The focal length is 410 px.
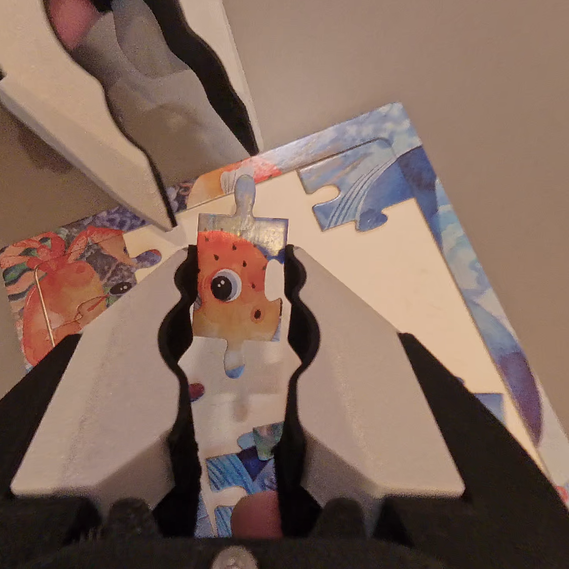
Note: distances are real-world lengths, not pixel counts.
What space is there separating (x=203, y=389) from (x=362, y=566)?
0.463 feet

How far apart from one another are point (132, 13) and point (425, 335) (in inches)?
7.10

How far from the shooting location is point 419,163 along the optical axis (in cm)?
20.8

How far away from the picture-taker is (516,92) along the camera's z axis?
0.216 metres

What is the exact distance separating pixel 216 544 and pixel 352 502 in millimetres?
21

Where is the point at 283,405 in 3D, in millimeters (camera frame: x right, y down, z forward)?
(-1, 54, 183)

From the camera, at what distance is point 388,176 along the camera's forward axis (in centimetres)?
20.6

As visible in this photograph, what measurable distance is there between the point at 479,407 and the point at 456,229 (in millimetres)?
137

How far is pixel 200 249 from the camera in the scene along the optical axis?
150mm

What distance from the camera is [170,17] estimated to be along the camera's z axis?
13.9cm

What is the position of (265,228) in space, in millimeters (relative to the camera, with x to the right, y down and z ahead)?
(-8, -21, 154)

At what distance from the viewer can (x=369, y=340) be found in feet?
0.308

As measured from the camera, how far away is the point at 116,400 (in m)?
0.073

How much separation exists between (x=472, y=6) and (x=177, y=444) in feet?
0.846

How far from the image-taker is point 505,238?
0.201 metres

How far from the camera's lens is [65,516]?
0.180ft

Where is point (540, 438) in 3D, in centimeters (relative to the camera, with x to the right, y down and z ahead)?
(10.5, 6.5, 18.4)
